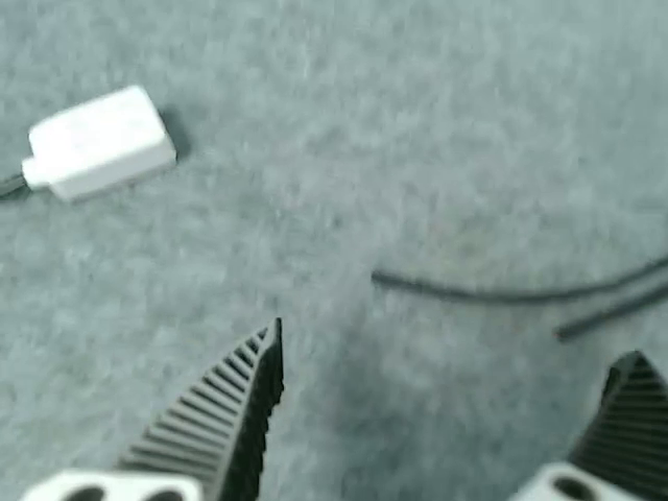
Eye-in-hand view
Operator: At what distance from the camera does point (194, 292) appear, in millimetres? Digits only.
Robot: 182
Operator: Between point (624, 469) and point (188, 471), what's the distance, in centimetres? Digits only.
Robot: 7.1
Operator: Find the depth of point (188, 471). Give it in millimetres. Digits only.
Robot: 77
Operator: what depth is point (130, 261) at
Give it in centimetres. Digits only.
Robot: 18.6
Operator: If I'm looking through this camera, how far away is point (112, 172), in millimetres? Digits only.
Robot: 191
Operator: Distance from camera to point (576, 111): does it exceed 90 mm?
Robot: yes
